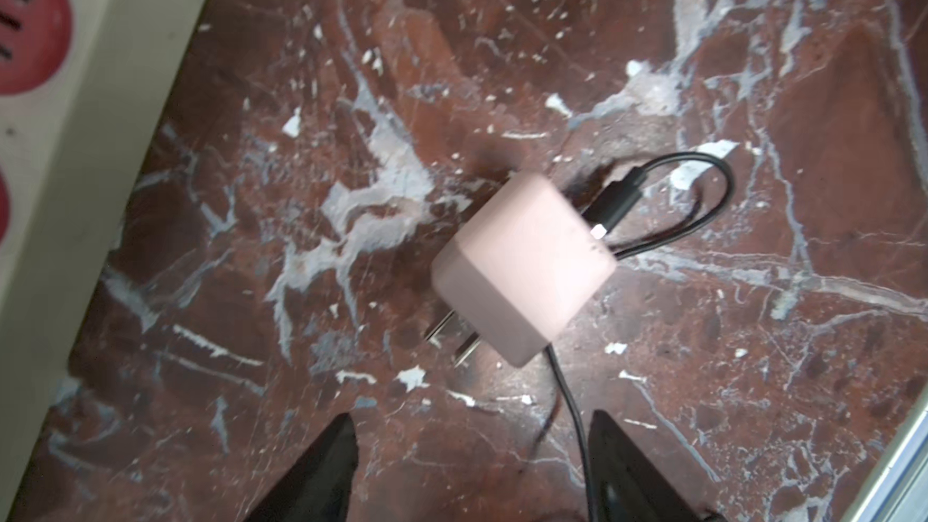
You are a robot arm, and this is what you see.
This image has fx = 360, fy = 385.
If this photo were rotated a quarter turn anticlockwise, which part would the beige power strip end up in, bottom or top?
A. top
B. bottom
B.
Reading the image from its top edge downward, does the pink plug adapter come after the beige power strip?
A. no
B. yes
B.
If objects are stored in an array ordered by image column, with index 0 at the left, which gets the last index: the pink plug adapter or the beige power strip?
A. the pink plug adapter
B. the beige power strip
A.
